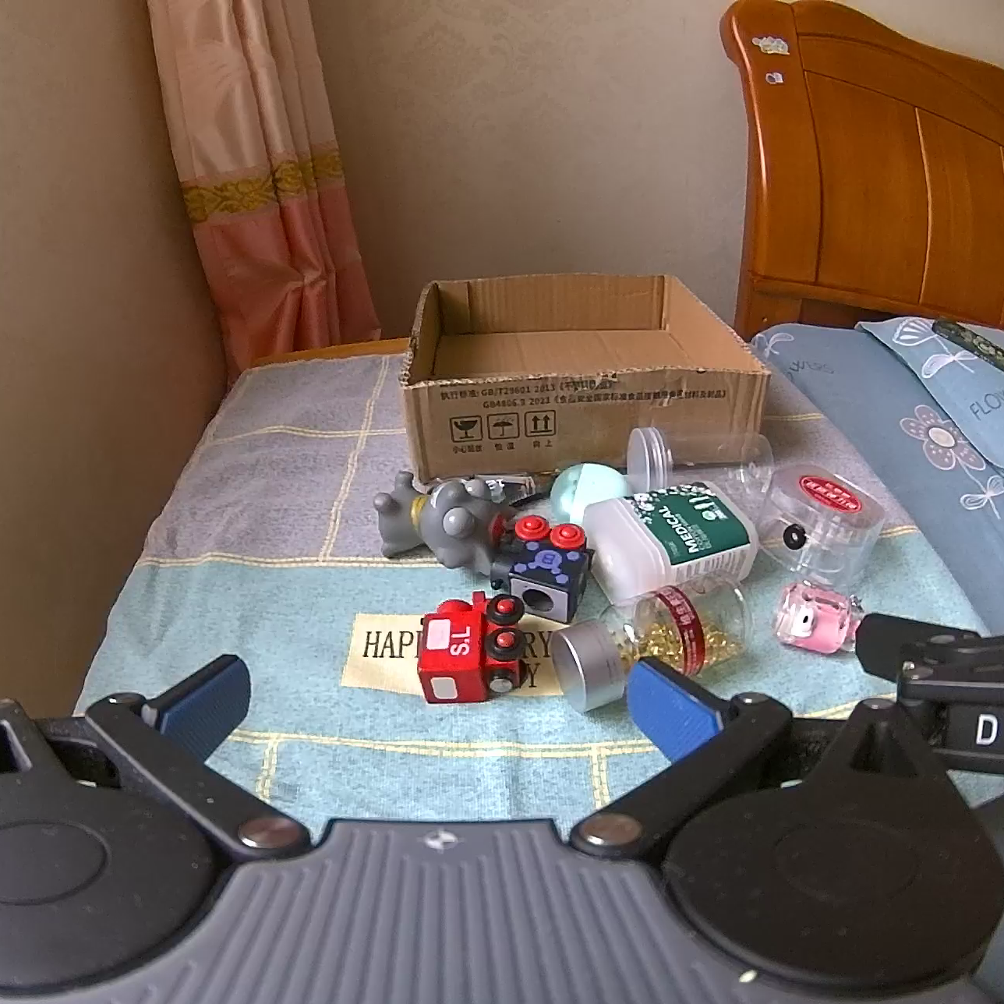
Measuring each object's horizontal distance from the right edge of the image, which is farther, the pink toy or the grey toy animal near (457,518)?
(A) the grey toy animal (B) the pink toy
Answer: A
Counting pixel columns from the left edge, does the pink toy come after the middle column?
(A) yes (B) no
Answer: A
